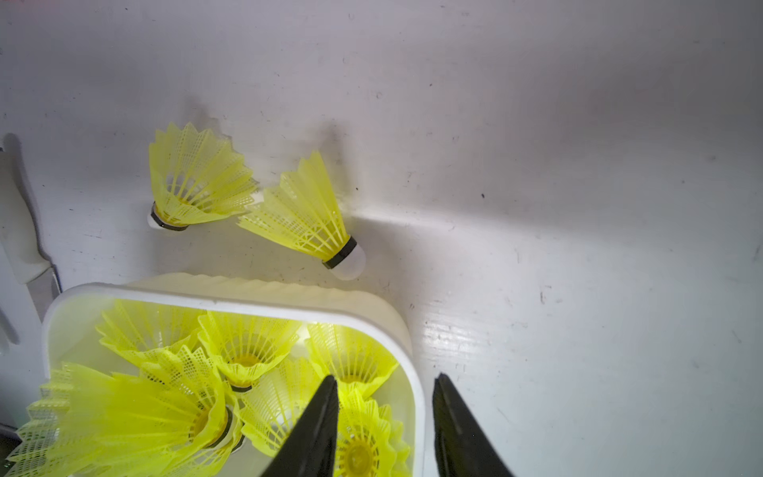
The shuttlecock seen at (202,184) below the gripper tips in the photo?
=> no
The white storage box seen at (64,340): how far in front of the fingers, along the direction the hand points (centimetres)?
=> 6.1 centimetres
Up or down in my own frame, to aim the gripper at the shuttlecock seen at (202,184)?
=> up
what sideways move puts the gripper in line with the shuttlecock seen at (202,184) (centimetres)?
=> 12.2 centimetres to the left
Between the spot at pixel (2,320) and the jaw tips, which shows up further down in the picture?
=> the jaw tips
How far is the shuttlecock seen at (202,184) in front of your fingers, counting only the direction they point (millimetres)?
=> 115 millimetres
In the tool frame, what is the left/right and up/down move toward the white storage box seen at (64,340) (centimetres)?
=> 20.3 centimetres to the left, then 4.4 centimetres down
